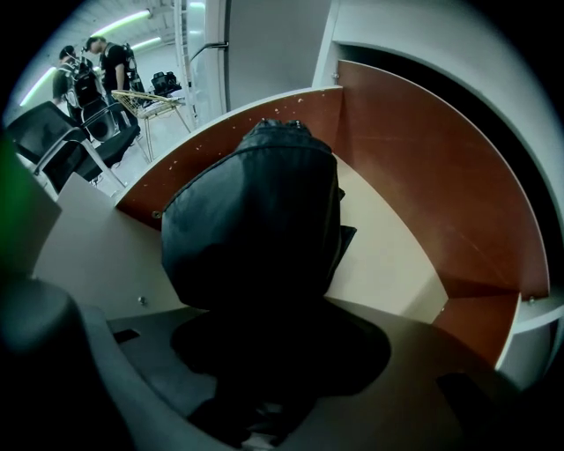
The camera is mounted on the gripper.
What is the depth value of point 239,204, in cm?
I'd estimate 7.2 cm.
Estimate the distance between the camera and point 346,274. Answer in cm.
12.6 cm from the camera.
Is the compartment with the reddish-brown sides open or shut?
It is open, with its inside visible.
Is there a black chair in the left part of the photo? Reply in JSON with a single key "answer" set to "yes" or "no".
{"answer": "yes"}
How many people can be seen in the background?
Two people can be seen in the background.
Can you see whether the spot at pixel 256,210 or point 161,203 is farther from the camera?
Looks like point 161,203.
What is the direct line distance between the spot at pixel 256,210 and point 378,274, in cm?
They're about 14.0 cm apart.
